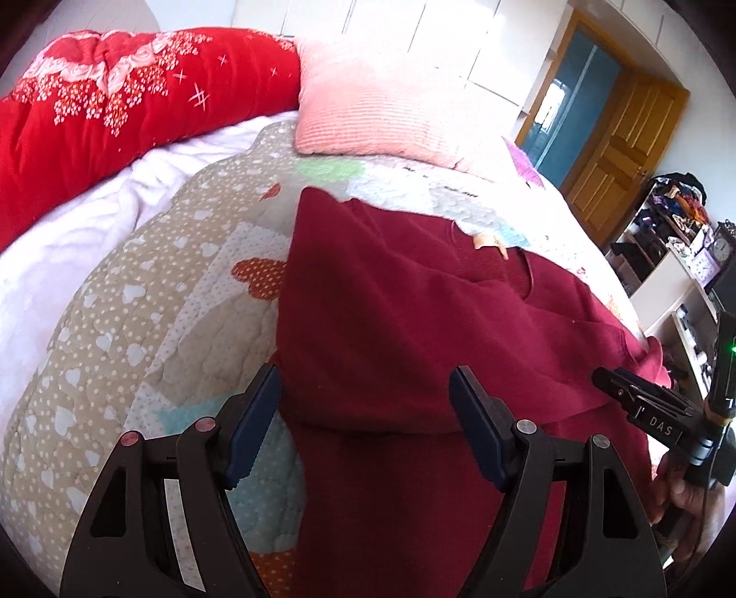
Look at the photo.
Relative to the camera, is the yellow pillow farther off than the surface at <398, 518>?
There isn't a yellow pillow in this view.
Locate the pink pillow and estimate the distance from the camera (centimeters).
<381, 110>, 31.0 cm
Estimate how far the surface at <217, 205> lies from the surface at <240, 185> in the physical scene.
~4.5 cm
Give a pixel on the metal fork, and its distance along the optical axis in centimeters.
I can't see the metal fork here.
From where this photo was taken, how far away is the surface at <398, 336>?
The depth is 14.9 cm.
Figure out the depth difference between the surface at <526, 106> and the closer dark red garment located at <414, 321>
149.5 cm behind.
